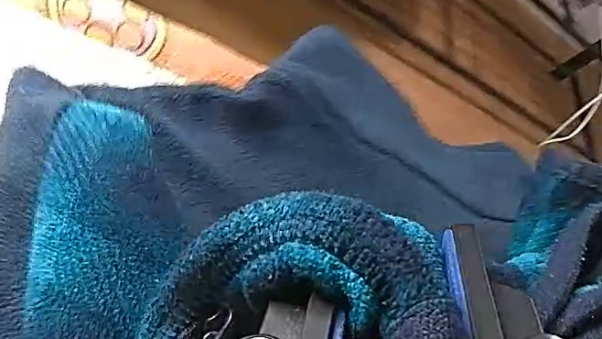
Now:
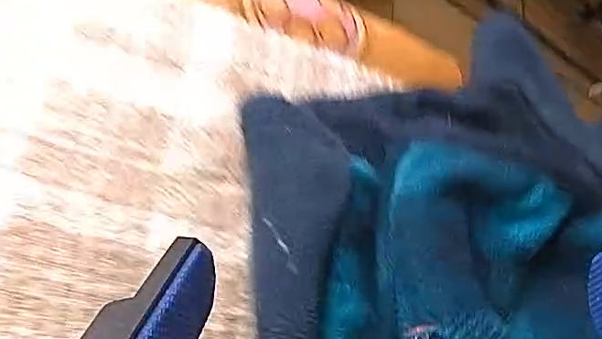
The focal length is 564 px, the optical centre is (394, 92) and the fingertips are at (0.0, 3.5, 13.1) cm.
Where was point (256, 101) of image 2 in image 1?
[15, 74]
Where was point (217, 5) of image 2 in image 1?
[23, 6]
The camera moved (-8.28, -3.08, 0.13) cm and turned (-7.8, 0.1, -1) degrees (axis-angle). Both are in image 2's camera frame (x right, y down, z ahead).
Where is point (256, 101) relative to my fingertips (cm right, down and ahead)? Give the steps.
Match in image 1: (15, 74)
Lens distortion: too large to triangulate
Depth ≈ 15.5 cm
Right of the camera = (x − centre x) × depth ÷ focal length = (256 − 394) × 15.5 ÷ 564 = -3.8 cm
Down from the camera = (y − centre y) × depth ÷ focal length = (101 − 92) × 15.5 ÷ 564 = 0.2 cm
Offset = (right, down, depth) − fingertips = (-3.8, 0.2, 15.5) − (0.0, 3.5, 13.1) = (-3.8, -3.3, 2.4) cm
Would the fingertips close on that exact spot? no
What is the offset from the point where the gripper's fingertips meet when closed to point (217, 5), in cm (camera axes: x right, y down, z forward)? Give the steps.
Match in image 1: (23, 6)
Lens distortion: too large to triangulate
Depth ≈ 16.8 cm
Right of the camera ≈ -5.5 cm
Down from the camera ≈ -2.7 cm
Offset = (right, down, depth) − fingertips = (-5.5, -2.7, 16.8) − (0.0, 3.5, 13.1) = (-5.5, -6.2, 3.7) cm
Would the fingertips close on that exact spot? no
